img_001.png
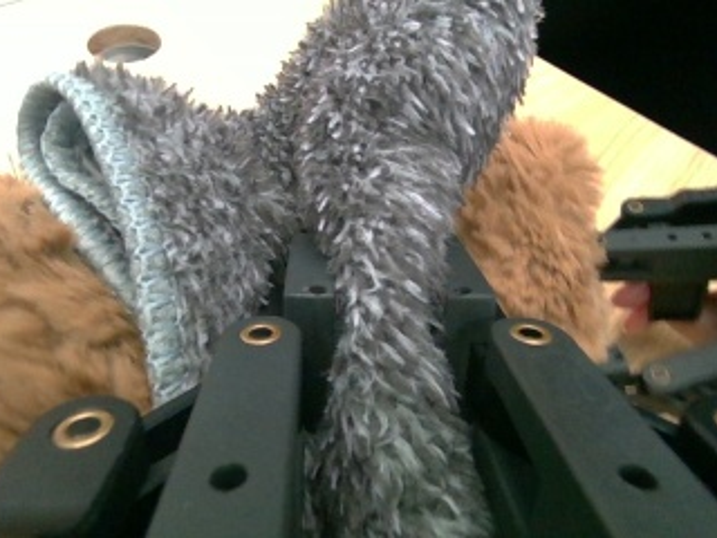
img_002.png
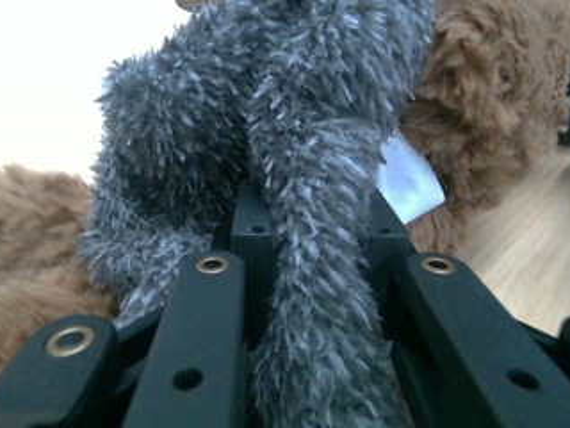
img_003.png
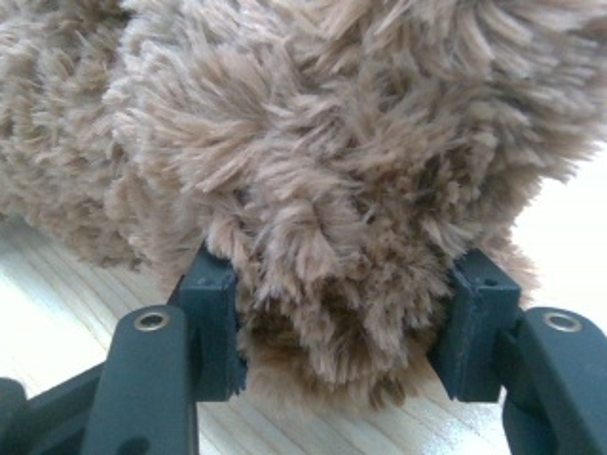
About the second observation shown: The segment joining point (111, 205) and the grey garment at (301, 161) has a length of 0.059 meters.
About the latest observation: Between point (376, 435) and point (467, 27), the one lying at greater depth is point (376, 435).
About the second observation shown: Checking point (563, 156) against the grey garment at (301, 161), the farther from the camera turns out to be point (563, 156).
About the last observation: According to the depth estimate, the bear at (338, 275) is 0.078 meters from the camera.
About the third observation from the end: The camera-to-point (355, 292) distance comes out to 0.083 meters.
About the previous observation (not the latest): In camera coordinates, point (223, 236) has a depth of 0.094 meters.
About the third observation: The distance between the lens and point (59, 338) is 0.154 meters.
